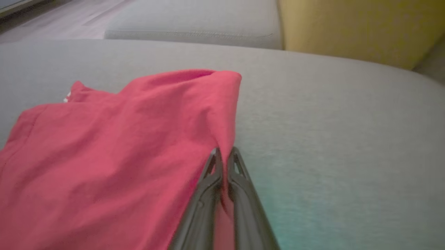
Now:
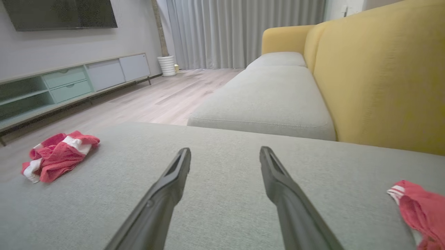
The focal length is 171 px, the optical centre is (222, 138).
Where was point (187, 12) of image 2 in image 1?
out of view
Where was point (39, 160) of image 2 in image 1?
out of view
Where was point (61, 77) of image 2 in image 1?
out of view
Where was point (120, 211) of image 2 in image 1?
out of view
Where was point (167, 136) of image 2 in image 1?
[53, 52]
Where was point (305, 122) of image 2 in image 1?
[247, 30]
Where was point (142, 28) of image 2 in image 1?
out of view
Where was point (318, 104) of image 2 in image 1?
[268, 10]
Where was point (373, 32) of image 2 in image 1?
out of view
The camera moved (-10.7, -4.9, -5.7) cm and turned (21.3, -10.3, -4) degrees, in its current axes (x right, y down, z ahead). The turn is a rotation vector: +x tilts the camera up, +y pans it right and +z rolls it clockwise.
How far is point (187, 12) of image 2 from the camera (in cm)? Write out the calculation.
Match in image 1: out of view, so can't triangulate
Depth ≈ 346.5 cm
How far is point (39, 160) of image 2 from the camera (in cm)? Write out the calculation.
Match in image 1: out of view, so can't triangulate
Depth ≈ 37.0 cm
